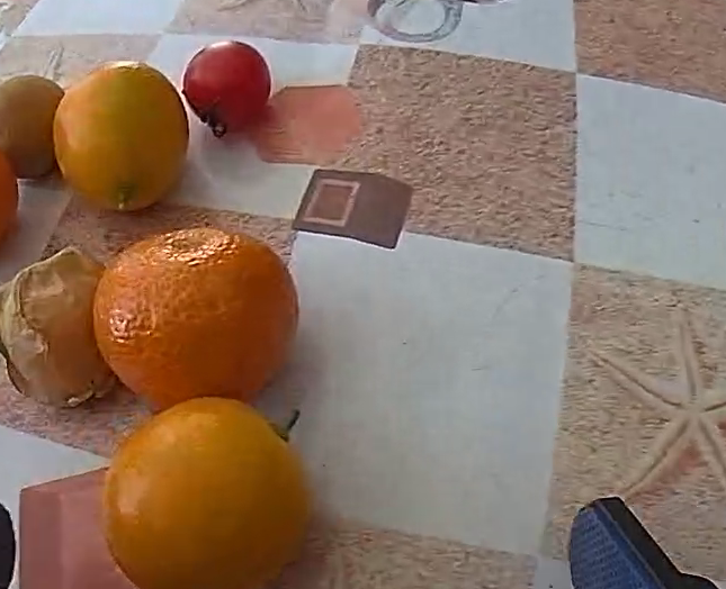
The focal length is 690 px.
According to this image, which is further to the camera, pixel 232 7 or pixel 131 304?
pixel 232 7

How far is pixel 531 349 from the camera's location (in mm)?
142

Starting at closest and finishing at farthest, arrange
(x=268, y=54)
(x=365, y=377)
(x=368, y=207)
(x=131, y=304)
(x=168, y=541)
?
(x=168, y=541) < (x=131, y=304) < (x=365, y=377) < (x=368, y=207) < (x=268, y=54)

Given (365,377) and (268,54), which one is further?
(268,54)

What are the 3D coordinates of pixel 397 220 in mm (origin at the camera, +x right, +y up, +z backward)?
(8, 17, -160)

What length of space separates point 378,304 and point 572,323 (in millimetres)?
42

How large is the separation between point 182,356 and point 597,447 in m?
0.08

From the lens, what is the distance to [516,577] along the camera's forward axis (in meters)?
0.12

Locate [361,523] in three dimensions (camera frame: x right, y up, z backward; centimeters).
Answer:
(0.0, -4.2, -12.4)

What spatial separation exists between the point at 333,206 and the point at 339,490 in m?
0.07

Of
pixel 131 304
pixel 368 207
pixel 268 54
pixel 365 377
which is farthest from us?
pixel 268 54

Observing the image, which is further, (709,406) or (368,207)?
(368,207)

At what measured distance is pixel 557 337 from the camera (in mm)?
143

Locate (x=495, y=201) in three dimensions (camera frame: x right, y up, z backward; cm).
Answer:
(3.2, 2.2, -16.2)

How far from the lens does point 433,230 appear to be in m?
0.16

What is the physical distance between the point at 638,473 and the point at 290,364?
0.07 m

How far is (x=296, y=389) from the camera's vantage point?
13.9 centimetres

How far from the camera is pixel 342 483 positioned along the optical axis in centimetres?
12.9

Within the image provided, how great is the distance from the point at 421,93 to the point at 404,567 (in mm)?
121

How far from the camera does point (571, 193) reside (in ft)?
0.53

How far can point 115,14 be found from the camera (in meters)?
0.21

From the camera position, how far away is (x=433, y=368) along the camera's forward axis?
14.0 centimetres
